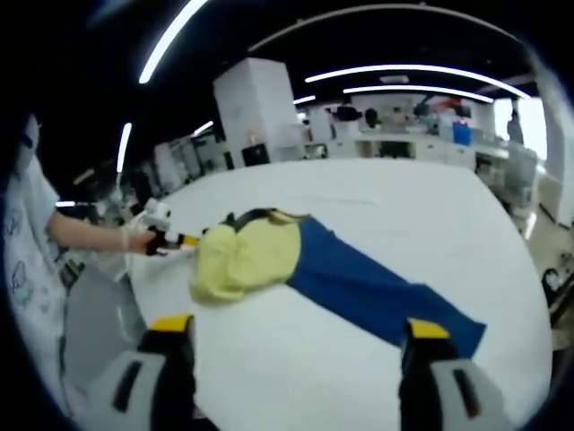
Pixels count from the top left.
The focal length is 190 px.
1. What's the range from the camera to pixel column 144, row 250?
14.9 inches
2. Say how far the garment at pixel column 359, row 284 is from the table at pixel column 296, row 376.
6.4 inches
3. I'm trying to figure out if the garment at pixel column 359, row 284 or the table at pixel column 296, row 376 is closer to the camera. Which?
The table
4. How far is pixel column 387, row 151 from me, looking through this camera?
108.0 inches
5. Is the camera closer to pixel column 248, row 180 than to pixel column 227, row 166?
Yes
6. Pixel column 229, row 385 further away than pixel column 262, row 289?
No
